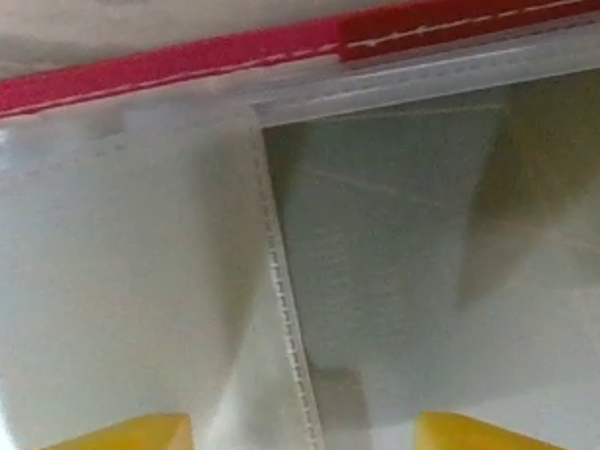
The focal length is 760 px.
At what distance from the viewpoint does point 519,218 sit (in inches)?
3.82

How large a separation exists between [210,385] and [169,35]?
44mm

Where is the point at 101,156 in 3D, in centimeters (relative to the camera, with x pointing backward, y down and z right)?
(-8.6, -0.8, -2.3)

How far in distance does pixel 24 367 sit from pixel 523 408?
68mm

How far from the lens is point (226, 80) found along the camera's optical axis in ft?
0.287

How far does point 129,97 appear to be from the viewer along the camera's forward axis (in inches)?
3.41

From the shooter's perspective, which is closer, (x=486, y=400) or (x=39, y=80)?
(x=39, y=80)

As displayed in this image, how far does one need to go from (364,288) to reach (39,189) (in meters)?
0.041

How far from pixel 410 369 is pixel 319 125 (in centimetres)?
3.7

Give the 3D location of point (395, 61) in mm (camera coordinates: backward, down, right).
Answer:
(-88, -19, 11)

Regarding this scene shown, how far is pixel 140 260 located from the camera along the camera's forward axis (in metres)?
0.091

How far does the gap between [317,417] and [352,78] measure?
0.047 metres

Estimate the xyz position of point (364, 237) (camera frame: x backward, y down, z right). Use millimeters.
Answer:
(-95, 1, 8)

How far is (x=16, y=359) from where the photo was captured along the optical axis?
0.311ft

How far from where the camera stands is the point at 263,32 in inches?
3.40

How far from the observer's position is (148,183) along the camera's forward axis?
0.288ft

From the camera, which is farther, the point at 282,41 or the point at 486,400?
the point at 486,400

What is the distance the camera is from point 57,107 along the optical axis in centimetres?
8.7

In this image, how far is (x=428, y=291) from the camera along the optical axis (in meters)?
0.100
